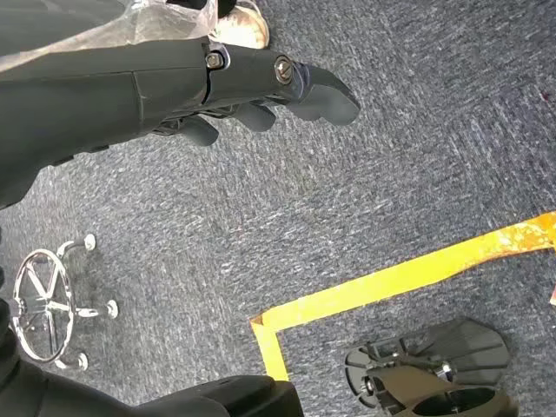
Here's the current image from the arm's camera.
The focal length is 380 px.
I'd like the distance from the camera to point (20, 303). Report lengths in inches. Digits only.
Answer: 39.3
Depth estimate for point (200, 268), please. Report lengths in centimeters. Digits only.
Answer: 75.5
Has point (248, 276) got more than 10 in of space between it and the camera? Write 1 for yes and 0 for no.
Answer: 1
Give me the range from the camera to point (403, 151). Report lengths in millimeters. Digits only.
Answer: 574
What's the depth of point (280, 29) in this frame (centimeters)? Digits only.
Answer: 70.4
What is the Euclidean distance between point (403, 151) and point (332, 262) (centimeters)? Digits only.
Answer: 20.4
